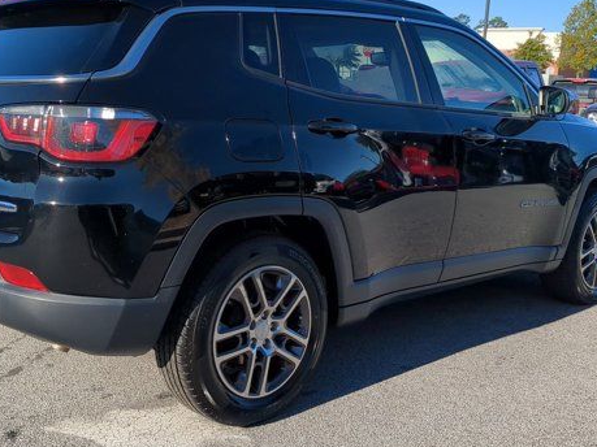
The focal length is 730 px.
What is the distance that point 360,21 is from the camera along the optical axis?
12.4ft

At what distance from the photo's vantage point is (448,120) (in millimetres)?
3946

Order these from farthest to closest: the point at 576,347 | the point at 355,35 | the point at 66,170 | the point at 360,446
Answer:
1. the point at 576,347
2. the point at 355,35
3. the point at 360,446
4. the point at 66,170

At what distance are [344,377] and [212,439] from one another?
92 cm

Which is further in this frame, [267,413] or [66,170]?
[267,413]

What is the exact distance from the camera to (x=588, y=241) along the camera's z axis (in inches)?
204

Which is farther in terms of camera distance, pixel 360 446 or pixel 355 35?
pixel 355 35

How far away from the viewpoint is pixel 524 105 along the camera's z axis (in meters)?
4.59

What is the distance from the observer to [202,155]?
2.80 metres

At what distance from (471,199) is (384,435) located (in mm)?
1478

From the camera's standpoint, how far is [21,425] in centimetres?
304

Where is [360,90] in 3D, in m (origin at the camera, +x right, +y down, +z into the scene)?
(0.31, -0.66, 3.59)

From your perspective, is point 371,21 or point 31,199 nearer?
point 31,199

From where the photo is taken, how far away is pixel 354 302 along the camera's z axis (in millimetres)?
3516

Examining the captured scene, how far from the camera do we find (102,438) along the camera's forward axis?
299cm

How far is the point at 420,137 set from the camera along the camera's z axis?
3746mm

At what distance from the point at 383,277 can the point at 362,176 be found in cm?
55

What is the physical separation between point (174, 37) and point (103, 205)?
0.79 meters

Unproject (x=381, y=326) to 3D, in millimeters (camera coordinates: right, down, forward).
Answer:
(513, 638, 4576)

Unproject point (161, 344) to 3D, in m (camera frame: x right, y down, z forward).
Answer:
(-0.57, 0.50, 3.01)

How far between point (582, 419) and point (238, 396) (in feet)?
5.23

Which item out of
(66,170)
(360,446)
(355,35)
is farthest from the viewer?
(355,35)

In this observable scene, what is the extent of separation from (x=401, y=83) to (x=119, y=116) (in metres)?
1.72
